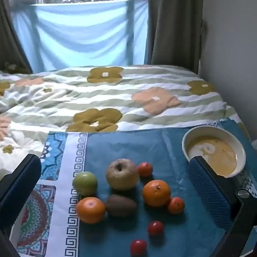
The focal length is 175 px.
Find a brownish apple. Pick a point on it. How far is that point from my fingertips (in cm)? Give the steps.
Where the fingertips would meet: at (115, 151), depth ~ 13.1 cm
Brownish apple: at (122, 174), depth ~ 34.1 cm
Forward = object depth - fingertip depth = 34.1 - 13.1 = 21.0 cm
Right of the fingertips ~ 1.5 cm
Down from the fingertips ~ 10.5 cm
Distance = sqrt(forward**2 + right**2 + down**2) = sqrt(21.0**2 + 1.5**2 + 10.5**2) = 23.5 cm
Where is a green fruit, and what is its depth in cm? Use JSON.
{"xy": [85, 183], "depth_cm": 33.8}
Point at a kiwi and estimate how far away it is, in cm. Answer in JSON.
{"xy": [121, 205], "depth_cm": 30.4}
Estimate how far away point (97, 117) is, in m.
0.909
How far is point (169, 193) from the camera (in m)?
0.316
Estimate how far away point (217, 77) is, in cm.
127.2
